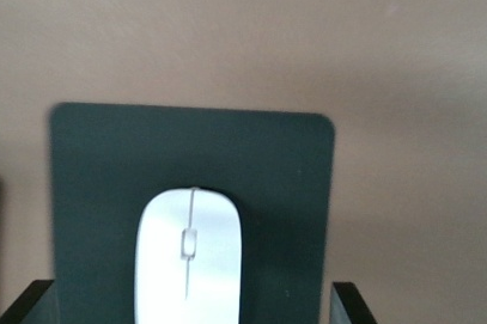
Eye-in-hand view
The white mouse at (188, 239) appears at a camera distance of 10 in.
